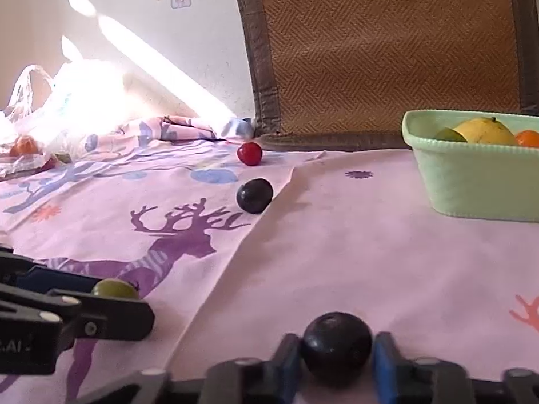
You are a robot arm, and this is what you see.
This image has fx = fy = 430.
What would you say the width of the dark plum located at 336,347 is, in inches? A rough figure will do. 1 in
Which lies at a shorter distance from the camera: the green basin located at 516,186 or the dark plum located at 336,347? the dark plum
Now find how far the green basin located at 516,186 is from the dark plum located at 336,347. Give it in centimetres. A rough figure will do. 18 cm
